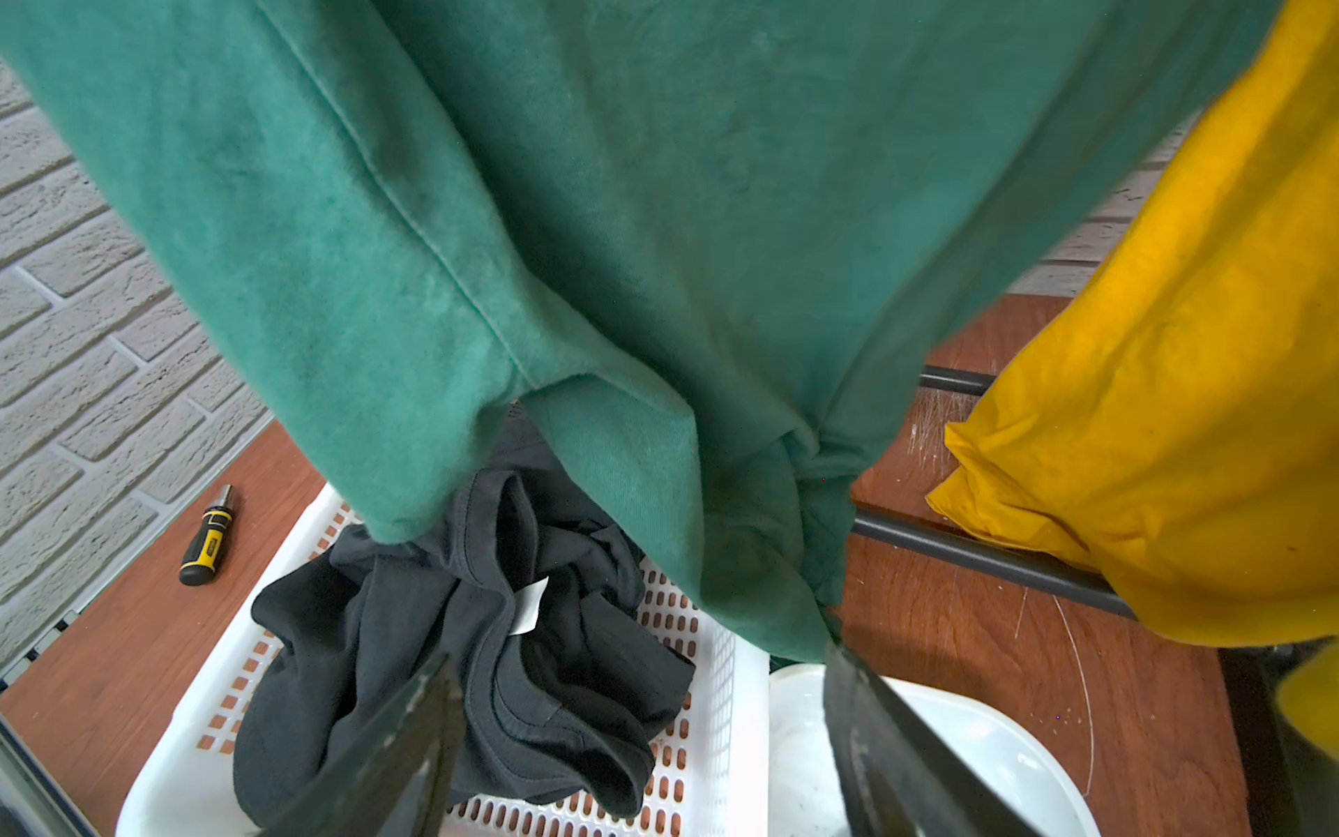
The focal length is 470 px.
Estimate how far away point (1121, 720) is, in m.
0.285
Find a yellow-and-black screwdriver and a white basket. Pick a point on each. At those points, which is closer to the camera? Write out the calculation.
Yellow-and-black screwdriver: pixel (206, 547), depth ≈ 49.2 cm
White basket: pixel (722, 789), depth ≈ 23.0 cm
Compare the depths: 23.0 < 49.2
Answer: white basket
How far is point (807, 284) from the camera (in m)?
0.194
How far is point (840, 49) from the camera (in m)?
0.137
